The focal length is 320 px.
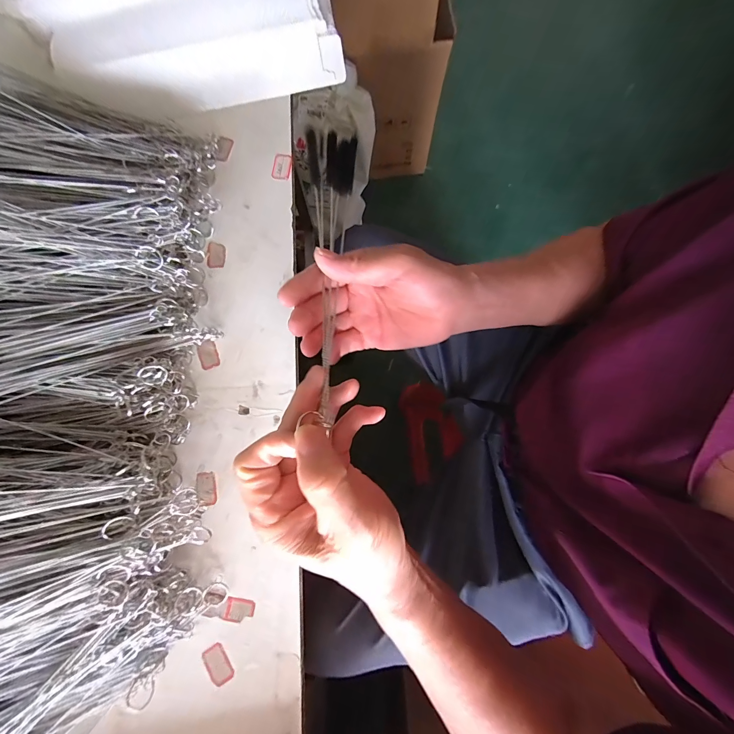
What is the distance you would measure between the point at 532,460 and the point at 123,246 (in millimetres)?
474

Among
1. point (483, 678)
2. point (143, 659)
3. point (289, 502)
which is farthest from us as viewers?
point (143, 659)

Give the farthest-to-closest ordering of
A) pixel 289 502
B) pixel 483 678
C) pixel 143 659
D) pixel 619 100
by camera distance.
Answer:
pixel 619 100 > pixel 143 659 > pixel 483 678 > pixel 289 502

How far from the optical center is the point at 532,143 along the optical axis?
43.26 inches

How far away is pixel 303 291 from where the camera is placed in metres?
0.249

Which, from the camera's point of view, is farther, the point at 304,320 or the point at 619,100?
the point at 619,100

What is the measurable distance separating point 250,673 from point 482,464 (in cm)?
34.4

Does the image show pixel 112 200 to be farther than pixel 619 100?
No

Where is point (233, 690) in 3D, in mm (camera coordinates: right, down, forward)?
(-137, 333, 331)

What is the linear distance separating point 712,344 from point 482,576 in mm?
323

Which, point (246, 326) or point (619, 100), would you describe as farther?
point (619, 100)

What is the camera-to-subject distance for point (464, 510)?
15.90 inches

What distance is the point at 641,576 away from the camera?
199 mm

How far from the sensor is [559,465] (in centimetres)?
27.8

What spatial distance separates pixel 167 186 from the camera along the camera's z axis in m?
0.357

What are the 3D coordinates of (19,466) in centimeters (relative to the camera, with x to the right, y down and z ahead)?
(-32.3, 9.2, 29.9)

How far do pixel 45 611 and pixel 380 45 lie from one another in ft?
3.656

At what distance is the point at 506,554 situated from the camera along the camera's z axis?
0.377 meters

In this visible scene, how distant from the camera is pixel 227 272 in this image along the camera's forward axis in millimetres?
413

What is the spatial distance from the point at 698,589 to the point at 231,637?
1.305 ft

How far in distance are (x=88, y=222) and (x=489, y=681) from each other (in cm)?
53.7

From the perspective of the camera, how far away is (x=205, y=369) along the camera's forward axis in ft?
1.286

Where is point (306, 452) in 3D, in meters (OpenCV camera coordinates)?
(-0.034, 0.048, 0.179)
